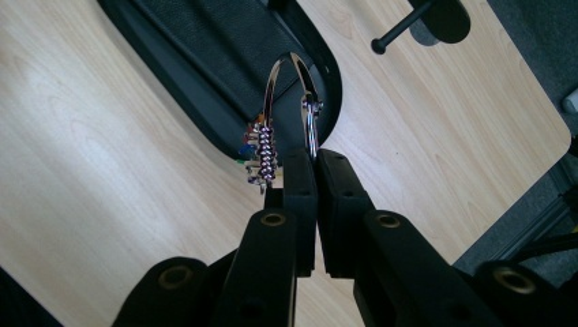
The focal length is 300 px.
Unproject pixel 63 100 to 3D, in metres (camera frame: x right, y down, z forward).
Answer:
(-0.221, -0.062, 0.288)

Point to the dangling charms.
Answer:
(262, 153)

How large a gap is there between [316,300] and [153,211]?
207mm

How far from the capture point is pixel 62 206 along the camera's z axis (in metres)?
0.292

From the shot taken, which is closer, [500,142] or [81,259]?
[81,259]

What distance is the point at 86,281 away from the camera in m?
0.298

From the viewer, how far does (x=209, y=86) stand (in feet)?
1.017

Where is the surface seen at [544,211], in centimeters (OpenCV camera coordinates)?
(101.9, 19.4, 117.0)

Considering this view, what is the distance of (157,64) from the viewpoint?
300 millimetres

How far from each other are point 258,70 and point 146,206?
0.185 metres

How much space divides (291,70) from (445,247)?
28.6 cm

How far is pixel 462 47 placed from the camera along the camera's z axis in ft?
1.190

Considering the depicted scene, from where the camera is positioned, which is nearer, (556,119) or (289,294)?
(289,294)

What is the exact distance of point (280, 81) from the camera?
32.1 centimetres

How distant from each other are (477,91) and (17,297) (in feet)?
1.836

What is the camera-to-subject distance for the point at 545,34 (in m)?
1.116

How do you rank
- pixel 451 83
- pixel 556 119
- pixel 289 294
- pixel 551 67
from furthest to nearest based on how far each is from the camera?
1. pixel 551 67
2. pixel 556 119
3. pixel 451 83
4. pixel 289 294

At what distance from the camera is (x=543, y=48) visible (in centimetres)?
111.7
